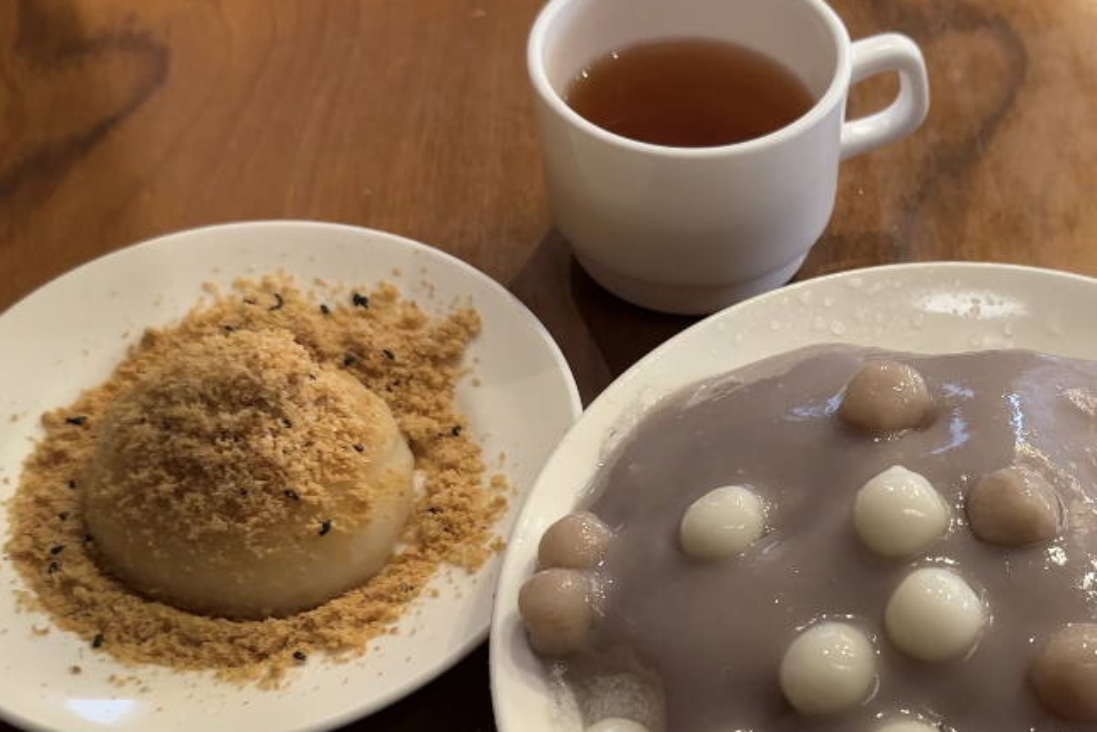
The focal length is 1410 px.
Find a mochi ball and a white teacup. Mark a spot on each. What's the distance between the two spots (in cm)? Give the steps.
Mochi ball: at (1085, 671), depth ≈ 26.2 cm
White teacup: at (705, 189), depth ≈ 37.3 cm
Difference across the image ≈ 13.1 cm
Depth difference = 37.3 - 26.2 = 11.1 cm
Total distance = √(difference across the image² + depth difference²) = √(13.1² + 11.1²) = 17.2 cm
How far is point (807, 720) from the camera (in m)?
0.279
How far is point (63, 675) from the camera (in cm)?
34.4
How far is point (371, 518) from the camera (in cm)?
36.8
